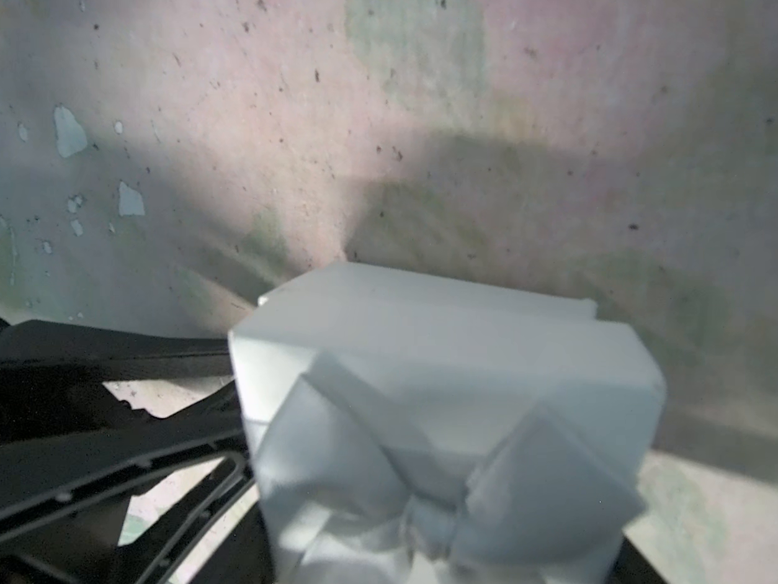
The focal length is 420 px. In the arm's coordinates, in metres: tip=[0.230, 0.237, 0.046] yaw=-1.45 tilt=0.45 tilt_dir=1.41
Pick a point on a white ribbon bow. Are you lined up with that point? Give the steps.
White ribbon bow: at (566, 487)
Spot straight below the gripper: (416, 513)
Offset right in the image ≈ 0.030 m
Offset up in the image ≈ 0.031 m
Image right, in the arm's axes = (cos(yaw), sin(yaw)) = (cos(-1.45), sin(-1.45)) = (0.121, -0.993)
Image up, in the arm's axes = (-sin(yaw), cos(yaw)) = (0.993, 0.121)
Move = offset right · image right + offset up · image up = 0.030 · (0.121, -0.993) + 0.031 · (0.993, 0.121) = (0.034, -0.026) m
New position = tip + move = (0.230, 0.237) + (0.034, -0.026) = (0.264, 0.211) m
Distance to move = √(0.034² + (-0.026)²) = 0.043 m
Lined up (within 0.02 m)? 0.043 ≥ 0.02, so no
